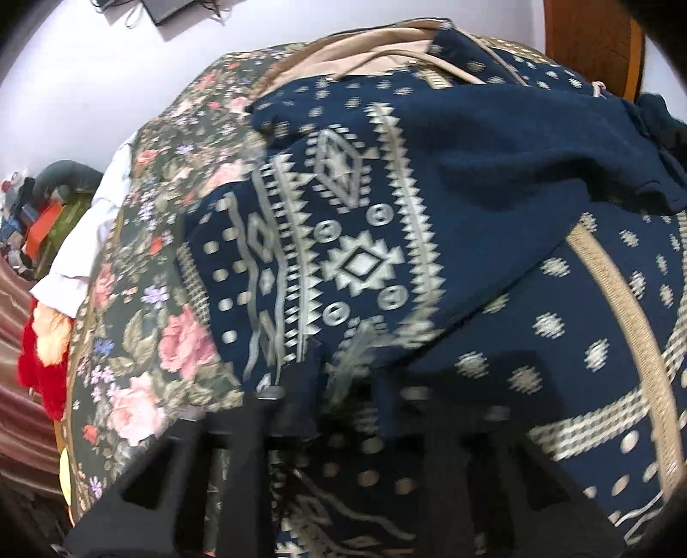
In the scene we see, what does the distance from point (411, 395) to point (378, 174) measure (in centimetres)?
11.3

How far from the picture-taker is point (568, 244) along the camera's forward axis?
8.9 centimetres

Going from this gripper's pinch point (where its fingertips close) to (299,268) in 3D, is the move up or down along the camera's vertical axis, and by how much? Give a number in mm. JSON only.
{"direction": "up", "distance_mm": 40}

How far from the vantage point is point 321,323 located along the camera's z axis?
130 mm

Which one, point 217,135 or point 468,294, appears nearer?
point 468,294

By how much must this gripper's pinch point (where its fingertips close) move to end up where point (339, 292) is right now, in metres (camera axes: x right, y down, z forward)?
(-0.002, -0.027, 0.003)

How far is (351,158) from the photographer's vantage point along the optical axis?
13.7 cm

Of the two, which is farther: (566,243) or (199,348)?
(199,348)

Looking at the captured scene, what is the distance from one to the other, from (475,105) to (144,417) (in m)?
0.30

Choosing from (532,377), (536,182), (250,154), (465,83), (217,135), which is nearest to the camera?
(532,377)

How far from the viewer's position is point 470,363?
0.298ft

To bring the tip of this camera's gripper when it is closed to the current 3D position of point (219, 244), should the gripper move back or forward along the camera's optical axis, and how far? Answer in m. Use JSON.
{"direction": "forward", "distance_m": 0.024}

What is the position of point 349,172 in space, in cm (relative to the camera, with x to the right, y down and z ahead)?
(0.3, -5.8, 13.9)

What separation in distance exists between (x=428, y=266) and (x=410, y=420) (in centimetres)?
7.5

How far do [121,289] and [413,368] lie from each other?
0.890 feet

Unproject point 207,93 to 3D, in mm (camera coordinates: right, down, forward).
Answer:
(-258, -347, 362)

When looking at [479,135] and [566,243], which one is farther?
[479,135]

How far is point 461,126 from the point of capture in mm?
120

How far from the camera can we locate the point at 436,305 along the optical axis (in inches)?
4.27

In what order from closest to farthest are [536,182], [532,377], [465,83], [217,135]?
[532,377] → [536,182] → [465,83] → [217,135]

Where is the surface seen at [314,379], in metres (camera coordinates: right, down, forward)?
(-0.010, 0.037, 0.090)

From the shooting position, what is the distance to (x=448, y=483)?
41 millimetres

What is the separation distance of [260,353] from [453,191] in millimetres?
137

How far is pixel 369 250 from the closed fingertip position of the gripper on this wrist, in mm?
50

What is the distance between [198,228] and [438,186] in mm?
153

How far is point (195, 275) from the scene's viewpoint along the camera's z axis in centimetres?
16.3

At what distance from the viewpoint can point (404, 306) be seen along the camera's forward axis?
0.390 feet
